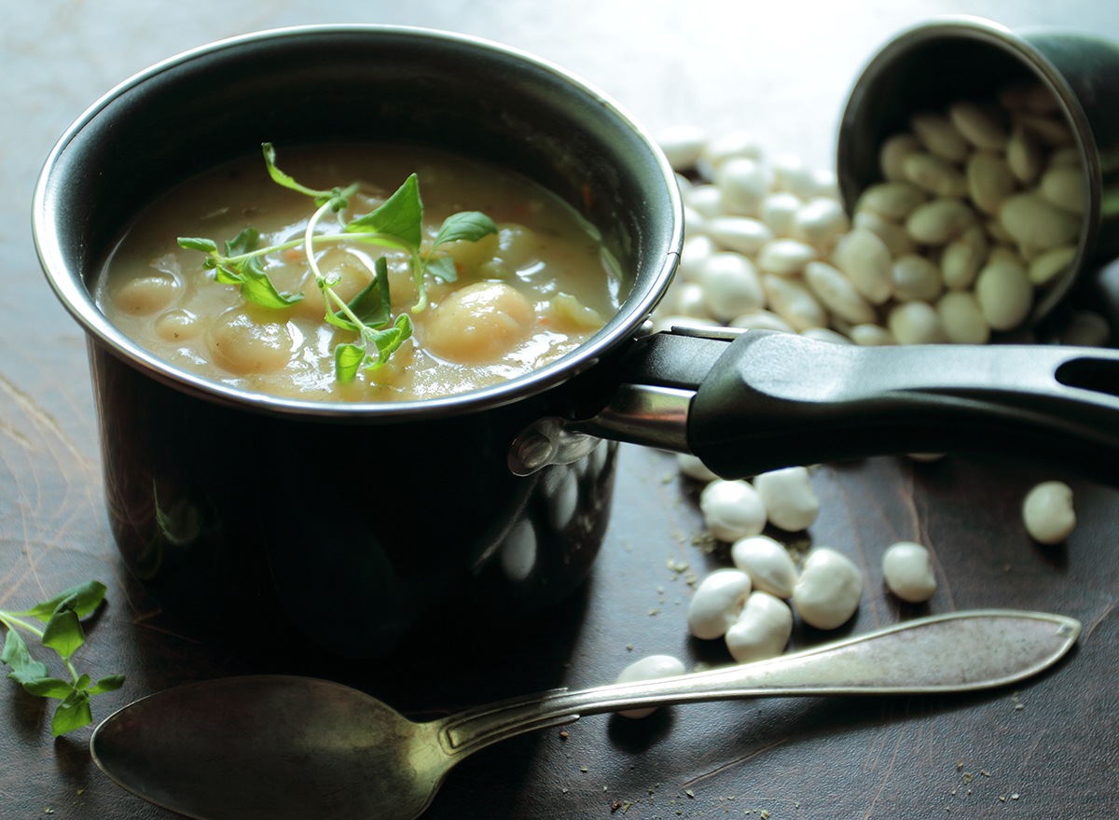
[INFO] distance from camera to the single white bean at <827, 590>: 37.6 centimeters
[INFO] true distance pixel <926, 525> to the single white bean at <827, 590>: 4.3 centimeters
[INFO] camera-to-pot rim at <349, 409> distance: 28.9 centimeters
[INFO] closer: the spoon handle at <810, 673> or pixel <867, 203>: the spoon handle at <810, 673>
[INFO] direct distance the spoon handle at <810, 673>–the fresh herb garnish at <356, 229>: 13.9 centimeters
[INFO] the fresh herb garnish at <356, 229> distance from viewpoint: 34.8 centimeters
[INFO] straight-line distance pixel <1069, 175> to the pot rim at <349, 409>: 25.8 centimeters
